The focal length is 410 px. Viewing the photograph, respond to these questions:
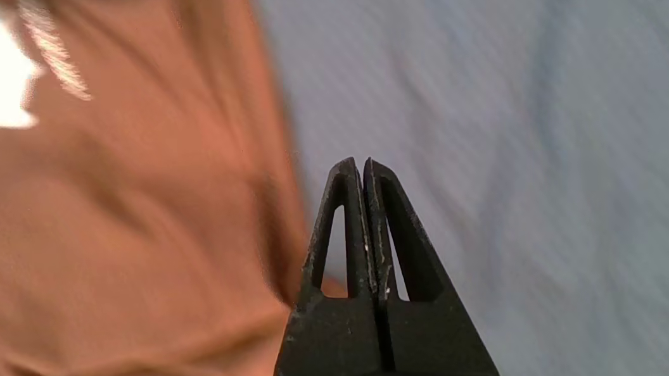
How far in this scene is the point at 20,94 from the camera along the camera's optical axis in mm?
213

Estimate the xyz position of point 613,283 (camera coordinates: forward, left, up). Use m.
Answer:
(0.188, -0.128, -0.044)

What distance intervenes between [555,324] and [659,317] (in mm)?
44

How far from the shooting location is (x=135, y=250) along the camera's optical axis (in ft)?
0.676

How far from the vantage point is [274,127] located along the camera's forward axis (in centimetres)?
19.4

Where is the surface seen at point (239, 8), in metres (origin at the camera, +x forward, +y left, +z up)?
(0.187, 0.045, 0.085)

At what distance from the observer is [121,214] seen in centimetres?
20.8

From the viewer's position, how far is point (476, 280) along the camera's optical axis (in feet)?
0.647

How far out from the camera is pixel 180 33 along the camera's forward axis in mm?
192

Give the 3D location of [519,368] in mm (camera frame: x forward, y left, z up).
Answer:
(195, -87, -86)

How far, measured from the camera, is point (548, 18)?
0.186 metres

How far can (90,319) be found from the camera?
0.681 ft

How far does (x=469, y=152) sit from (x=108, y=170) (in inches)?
7.27

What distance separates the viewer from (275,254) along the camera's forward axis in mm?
201

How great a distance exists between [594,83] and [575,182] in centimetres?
4.6

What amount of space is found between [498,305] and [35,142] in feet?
0.835

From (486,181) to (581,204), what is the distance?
0.044m

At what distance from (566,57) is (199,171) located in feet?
0.601
